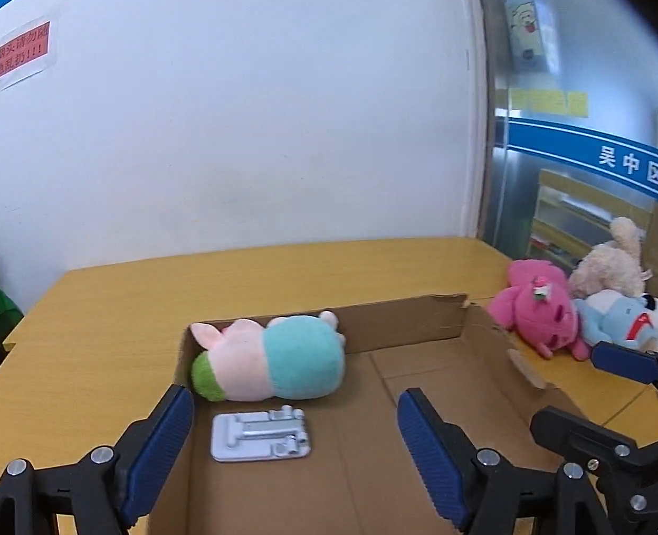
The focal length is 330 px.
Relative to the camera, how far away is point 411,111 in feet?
2.811

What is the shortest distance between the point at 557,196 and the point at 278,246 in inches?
33.13

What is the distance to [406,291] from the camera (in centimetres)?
67.9

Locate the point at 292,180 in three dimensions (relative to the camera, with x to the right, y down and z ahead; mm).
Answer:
(-95, -237, 857)

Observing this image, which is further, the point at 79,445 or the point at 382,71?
the point at 382,71

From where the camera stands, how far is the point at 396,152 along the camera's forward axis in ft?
2.945

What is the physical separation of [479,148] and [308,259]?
0.685 m

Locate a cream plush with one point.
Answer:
(609, 265)

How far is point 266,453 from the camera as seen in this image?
0.294 metres

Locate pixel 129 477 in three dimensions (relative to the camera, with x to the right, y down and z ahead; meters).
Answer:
(-0.045, 0.048, 0.052)

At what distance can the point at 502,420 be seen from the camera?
0.350 metres

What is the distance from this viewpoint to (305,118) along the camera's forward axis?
79.6cm

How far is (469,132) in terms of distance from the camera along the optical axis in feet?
3.040

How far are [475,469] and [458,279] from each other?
0.737 meters

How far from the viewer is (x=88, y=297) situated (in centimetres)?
61.4

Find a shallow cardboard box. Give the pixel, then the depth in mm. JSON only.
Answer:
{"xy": [409, 320], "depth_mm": 487}

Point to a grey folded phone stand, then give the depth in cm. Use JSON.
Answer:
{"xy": [259, 437], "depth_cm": 30.8}

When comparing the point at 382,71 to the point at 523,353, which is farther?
the point at 382,71

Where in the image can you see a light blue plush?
[625,320]

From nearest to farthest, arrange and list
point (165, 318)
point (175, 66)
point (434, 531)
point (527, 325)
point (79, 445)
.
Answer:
point (434, 531), point (79, 445), point (527, 325), point (165, 318), point (175, 66)

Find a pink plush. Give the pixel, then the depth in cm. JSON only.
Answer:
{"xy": [538, 312], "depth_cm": 46.8}

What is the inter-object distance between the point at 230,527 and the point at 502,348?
41.1 centimetres
